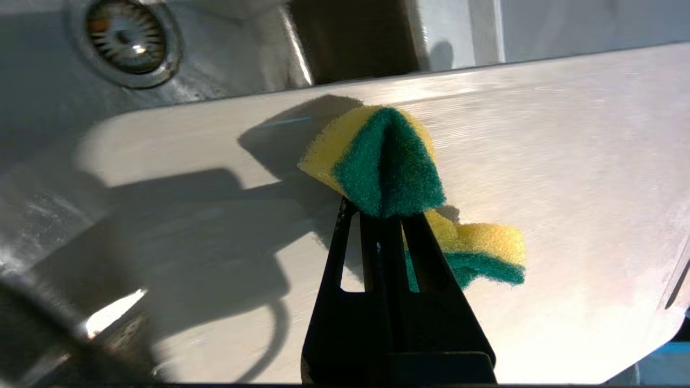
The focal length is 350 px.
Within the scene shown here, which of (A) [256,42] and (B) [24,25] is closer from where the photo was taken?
(B) [24,25]

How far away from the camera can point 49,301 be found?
13.94 inches

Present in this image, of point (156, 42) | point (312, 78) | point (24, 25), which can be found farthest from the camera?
point (312, 78)

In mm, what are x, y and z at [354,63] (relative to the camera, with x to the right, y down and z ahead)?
(13, -210, 538)

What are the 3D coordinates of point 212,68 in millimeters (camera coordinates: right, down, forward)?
(-178, -176, 467)

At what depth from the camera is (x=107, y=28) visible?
1.222 ft

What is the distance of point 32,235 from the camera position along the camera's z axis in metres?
0.340

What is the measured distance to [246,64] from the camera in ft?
1.654

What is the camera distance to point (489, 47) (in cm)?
56.0

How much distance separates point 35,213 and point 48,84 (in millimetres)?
127

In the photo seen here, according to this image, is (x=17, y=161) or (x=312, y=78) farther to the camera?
(x=312, y=78)

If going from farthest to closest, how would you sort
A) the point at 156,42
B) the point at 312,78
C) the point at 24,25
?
1. the point at 312,78
2. the point at 156,42
3. the point at 24,25

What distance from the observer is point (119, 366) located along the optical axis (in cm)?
36.3

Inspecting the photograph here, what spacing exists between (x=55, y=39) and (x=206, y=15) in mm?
172

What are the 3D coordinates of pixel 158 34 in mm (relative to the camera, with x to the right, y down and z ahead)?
(-221, -197, 412)

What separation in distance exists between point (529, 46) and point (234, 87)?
1.485 ft

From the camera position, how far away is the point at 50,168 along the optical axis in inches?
13.74

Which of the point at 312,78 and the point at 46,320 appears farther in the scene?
the point at 312,78

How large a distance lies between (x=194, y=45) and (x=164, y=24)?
4.1 cm

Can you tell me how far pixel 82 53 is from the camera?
0.360m

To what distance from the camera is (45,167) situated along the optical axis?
0.346 m

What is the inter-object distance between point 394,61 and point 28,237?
47.0cm

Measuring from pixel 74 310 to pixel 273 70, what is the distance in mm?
402
